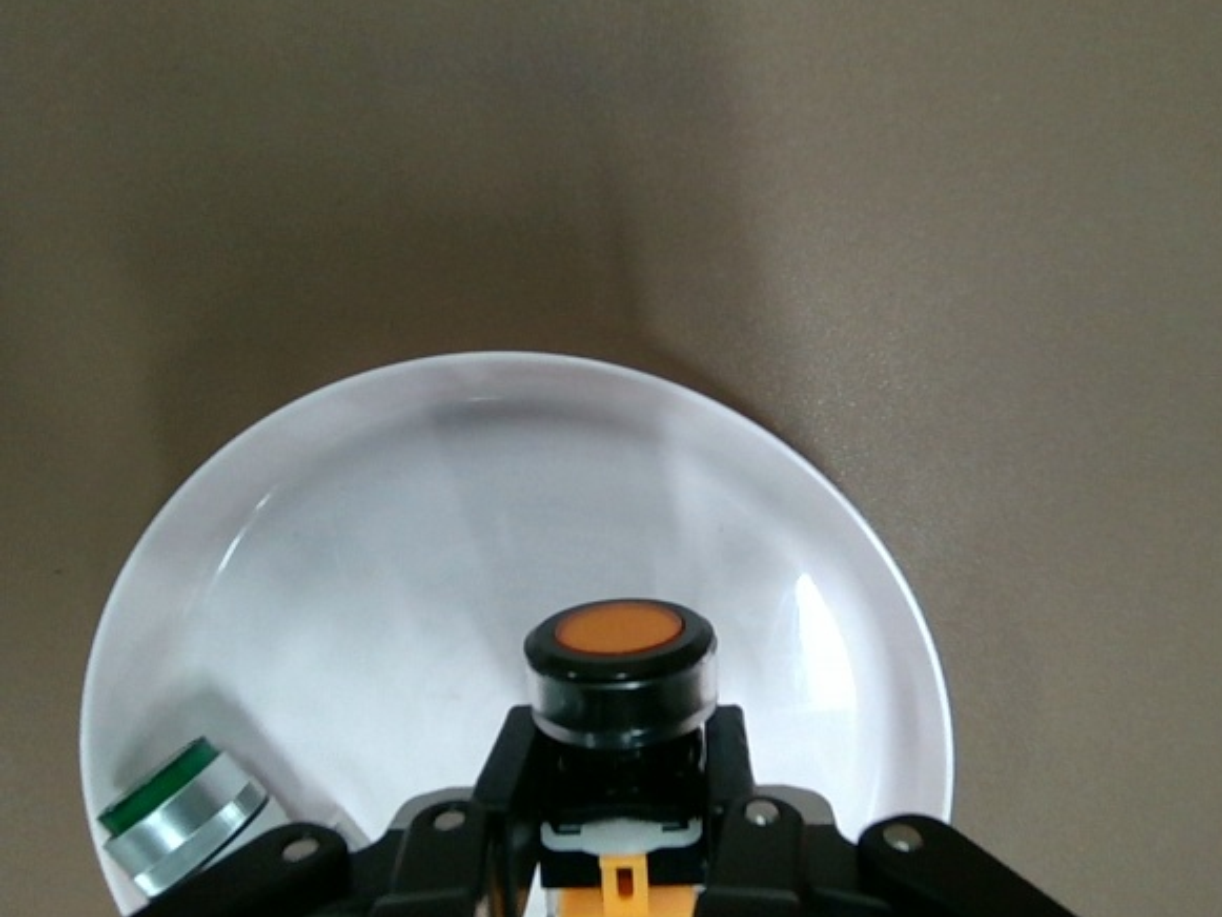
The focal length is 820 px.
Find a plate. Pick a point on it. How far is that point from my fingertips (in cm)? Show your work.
Where the fingertips would meet: pixel (624, 750), depth ≈ 16.4 cm
Plate: pixel (324, 608), depth ≈ 18.2 cm
Ahead = object depth − fingertip depth = 18.2 − 16.4 = 1.8 cm
Right of the fingertips ≈ -6.8 cm
Down from the fingertips ≈ -2.5 cm
Distance = √(ahead² + right² + down²) = √(1.8² + (-6.8)² + (-2.5)²) = 7.5 cm
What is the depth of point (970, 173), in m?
0.170
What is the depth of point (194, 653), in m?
0.179
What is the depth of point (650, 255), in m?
0.172
